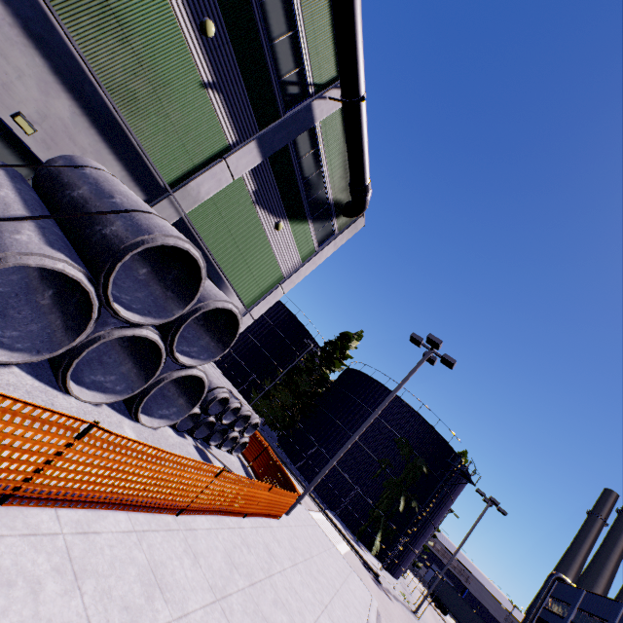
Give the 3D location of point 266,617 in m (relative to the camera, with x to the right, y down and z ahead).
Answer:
(-0.83, 5.58, 5.68)

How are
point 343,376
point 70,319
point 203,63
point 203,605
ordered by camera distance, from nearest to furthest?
point 203,605
point 70,319
point 203,63
point 343,376

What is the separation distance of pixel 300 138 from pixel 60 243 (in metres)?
12.0

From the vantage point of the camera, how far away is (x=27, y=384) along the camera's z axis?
534 centimetres

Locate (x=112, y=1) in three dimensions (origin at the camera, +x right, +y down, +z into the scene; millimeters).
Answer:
(-5197, -8095, 8133)

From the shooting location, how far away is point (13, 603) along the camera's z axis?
2.63m

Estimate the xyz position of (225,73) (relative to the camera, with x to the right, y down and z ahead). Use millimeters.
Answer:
(-2997, -8279, 10836)

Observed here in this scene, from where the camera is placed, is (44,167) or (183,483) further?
(44,167)

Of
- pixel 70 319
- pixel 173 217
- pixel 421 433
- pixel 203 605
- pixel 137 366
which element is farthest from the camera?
pixel 421 433

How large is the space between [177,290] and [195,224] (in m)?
6.84

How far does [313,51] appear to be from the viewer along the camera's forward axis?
12594mm

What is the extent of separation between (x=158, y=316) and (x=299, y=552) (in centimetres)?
910

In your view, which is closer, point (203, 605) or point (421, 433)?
point (203, 605)

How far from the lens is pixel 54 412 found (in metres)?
3.05

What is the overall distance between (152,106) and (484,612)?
302 ft

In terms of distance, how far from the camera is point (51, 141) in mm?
8750

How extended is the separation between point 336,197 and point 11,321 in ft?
52.1

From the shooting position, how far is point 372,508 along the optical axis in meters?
28.0

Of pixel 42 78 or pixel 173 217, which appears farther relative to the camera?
pixel 173 217

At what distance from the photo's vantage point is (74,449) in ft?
11.1

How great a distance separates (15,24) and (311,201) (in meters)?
12.1

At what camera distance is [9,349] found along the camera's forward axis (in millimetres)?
5250

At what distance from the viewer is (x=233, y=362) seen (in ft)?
129
